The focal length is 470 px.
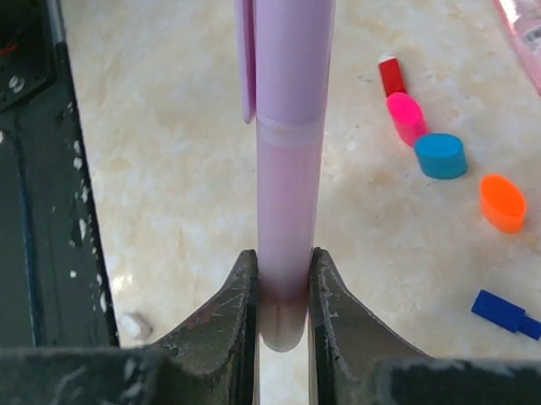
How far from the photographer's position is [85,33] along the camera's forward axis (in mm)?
453

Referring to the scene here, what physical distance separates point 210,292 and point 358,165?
127 millimetres

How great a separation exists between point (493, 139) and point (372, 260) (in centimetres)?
9.9

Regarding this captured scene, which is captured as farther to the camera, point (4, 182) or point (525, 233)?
point (4, 182)

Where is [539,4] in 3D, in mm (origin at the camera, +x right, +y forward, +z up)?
(154, 253, 113)

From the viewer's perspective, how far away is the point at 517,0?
0.838 feet

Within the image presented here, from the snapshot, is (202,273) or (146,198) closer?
(202,273)

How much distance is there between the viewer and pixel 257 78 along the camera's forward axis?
93mm

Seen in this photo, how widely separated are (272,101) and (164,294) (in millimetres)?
256

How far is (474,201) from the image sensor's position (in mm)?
254

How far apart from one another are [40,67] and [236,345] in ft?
1.477

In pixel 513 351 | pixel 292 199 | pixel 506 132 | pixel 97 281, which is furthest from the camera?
pixel 97 281

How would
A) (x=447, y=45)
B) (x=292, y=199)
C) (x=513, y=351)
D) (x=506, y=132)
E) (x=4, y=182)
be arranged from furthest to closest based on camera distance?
(x=4, y=182) > (x=447, y=45) > (x=506, y=132) > (x=513, y=351) > (x=292, y=199)

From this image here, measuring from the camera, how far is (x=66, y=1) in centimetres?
48.3

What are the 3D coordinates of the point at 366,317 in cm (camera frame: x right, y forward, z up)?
(1.9, 9.1, -2.3)

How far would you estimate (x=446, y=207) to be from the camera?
10.21 inches

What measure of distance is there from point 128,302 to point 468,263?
228 mm

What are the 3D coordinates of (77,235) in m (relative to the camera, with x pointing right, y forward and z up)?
(-0.149, 0.372, -0.026)

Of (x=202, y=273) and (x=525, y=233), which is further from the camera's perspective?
(x=202, y=273)

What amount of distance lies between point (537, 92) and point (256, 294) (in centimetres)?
23.0

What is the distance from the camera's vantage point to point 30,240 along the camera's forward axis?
0.390 m

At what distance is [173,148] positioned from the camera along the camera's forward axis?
1.182 feet

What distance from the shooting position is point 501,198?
0.221m
